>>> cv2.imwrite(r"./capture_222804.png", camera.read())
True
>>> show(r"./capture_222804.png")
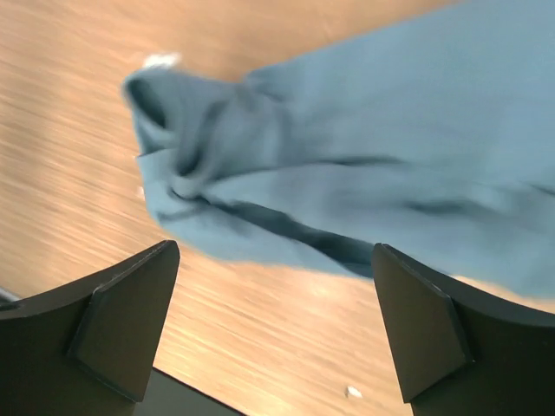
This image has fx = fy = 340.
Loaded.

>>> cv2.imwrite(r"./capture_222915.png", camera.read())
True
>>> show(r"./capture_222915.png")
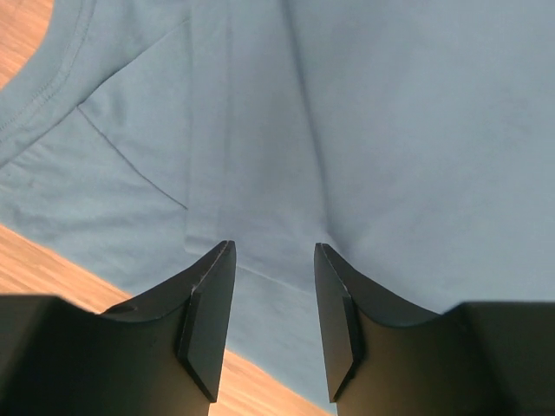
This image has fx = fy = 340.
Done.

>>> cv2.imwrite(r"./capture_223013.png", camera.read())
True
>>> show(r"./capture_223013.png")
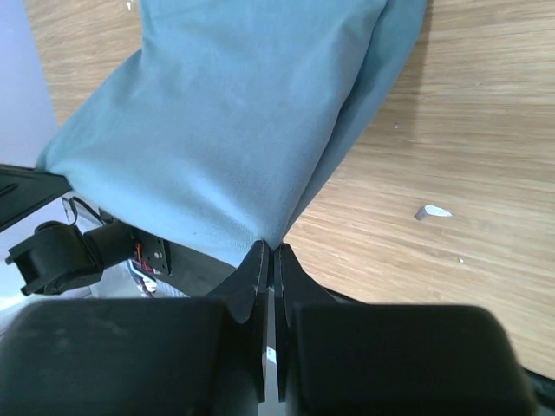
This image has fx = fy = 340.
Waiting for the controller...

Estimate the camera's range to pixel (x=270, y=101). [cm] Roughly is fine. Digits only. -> 21
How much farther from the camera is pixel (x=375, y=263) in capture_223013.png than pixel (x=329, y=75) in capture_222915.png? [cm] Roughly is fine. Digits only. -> 5
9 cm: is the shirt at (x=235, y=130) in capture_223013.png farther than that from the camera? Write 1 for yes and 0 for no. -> 1
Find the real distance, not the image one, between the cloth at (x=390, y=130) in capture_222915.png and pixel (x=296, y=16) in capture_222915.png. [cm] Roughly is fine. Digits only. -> 9
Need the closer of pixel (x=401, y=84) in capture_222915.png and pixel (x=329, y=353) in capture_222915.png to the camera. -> pixel (x=329, y=353) in capture_222915.png
